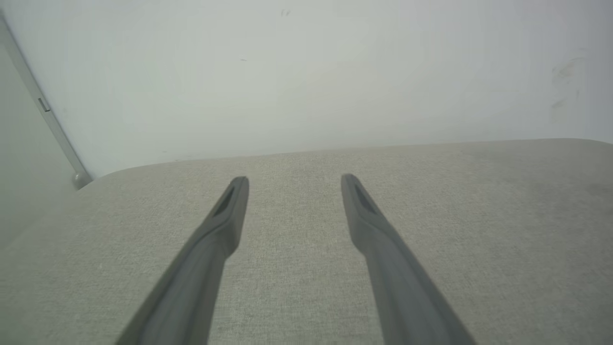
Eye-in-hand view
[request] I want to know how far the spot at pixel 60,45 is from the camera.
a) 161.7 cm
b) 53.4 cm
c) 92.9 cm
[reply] b
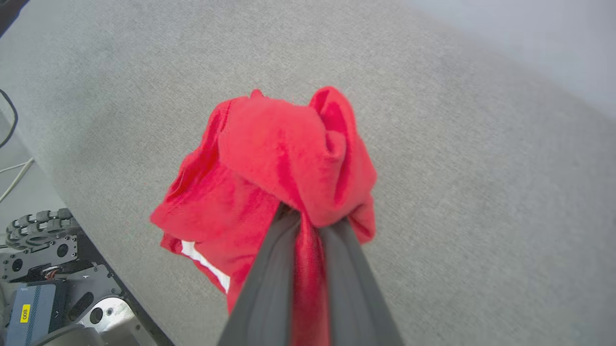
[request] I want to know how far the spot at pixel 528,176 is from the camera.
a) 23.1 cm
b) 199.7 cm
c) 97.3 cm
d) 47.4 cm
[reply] a
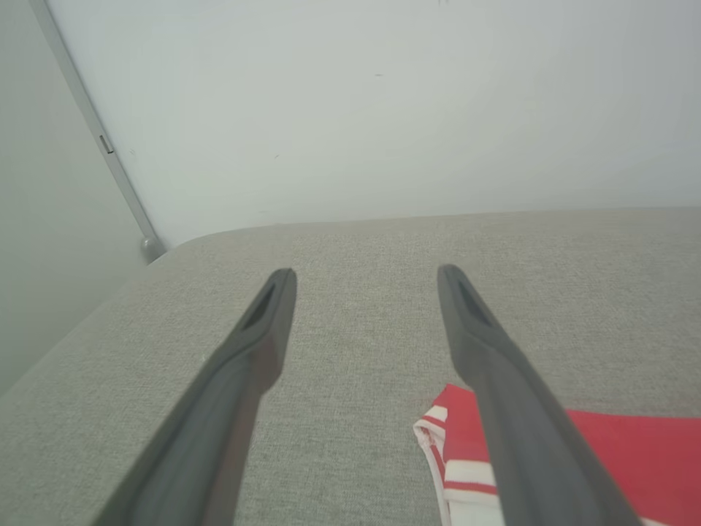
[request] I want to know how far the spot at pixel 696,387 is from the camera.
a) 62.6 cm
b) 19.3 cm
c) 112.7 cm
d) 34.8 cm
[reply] b
